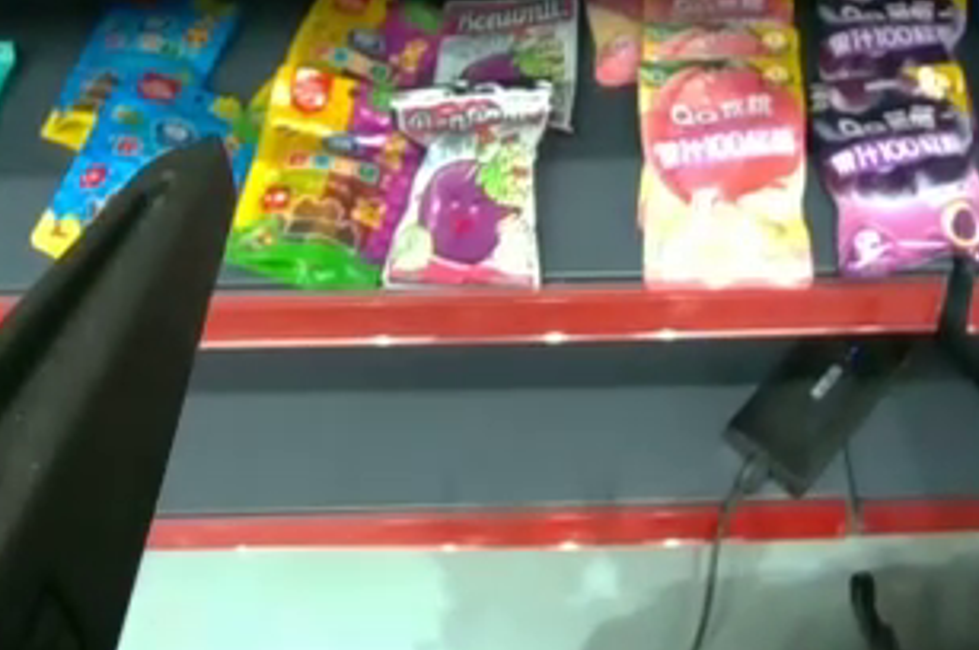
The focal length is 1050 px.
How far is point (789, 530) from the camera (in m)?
1.041
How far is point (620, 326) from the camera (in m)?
0.723
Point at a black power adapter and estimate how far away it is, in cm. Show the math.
Position in the image: (802, 415)
Edges: (782, 362), (859, 424)
Size in pixels = √((859 − 782)² + (424 − 362)²) = 99 px
Physical size ≈ 9.5 cm
Depth = focal length × physical size ÷ size in pixels = 1050 × 9.5 ÷ 99 = 100.8 cm
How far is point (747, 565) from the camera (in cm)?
107.1
